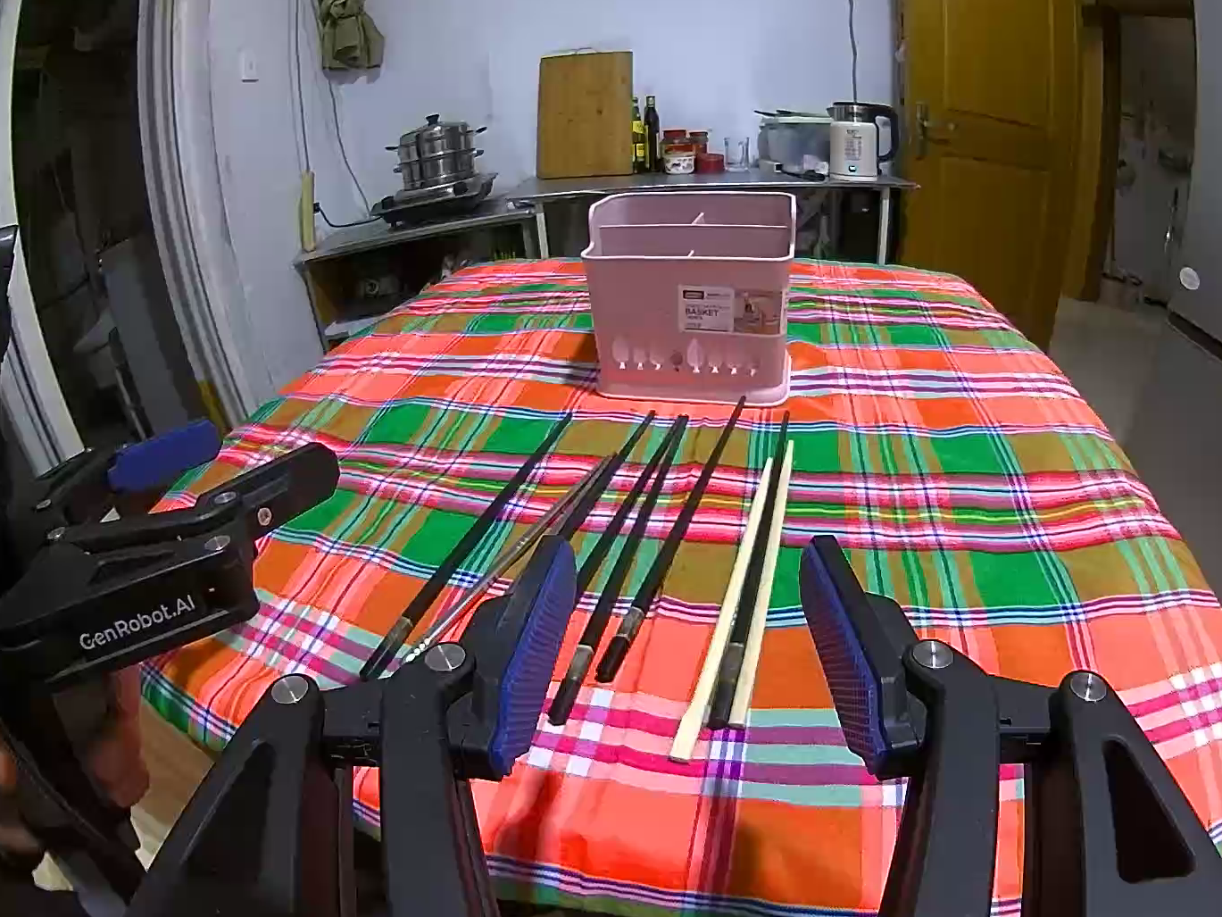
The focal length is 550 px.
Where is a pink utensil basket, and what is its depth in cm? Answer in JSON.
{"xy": [689, 273], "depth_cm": 35.8}
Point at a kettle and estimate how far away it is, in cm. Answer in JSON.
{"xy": [853, 120], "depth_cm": 136.8}
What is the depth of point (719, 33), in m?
1.55
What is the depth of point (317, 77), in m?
1.20
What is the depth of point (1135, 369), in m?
1.95
